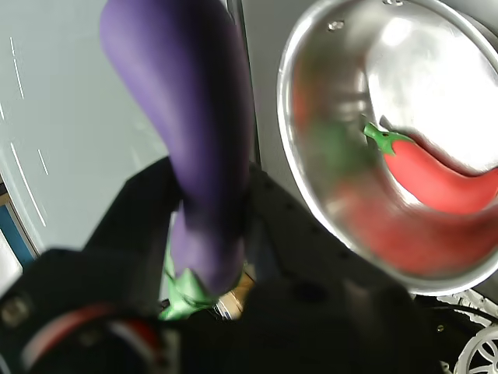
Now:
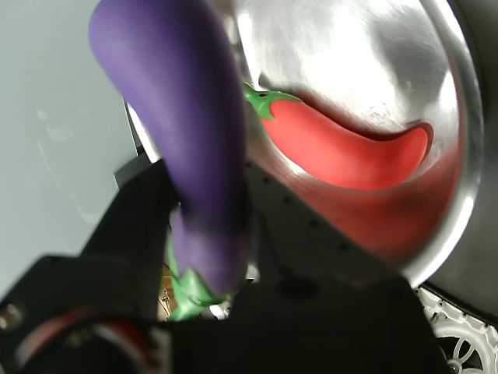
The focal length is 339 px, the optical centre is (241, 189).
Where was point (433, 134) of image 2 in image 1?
out of view
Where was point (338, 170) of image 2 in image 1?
[439, 197]
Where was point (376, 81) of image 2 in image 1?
[469, 131]
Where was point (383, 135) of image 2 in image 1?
[471, 173]
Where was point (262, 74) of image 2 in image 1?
[383, 117]
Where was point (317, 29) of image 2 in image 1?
[429, 87]
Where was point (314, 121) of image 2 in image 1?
[424, 159]
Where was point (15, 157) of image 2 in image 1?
[136, 161]
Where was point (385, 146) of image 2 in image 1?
[472, 181]
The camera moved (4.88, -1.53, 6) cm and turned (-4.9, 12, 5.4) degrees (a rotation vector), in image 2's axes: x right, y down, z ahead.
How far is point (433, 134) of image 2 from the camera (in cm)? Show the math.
In image 1: out of view, so can't triangulate
Depth ~ 16.6 cm
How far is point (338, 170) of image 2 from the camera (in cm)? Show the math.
In image 1: (439, 197)
Lens distortion: too large to triangulate
Depth ~ 20.5 cm
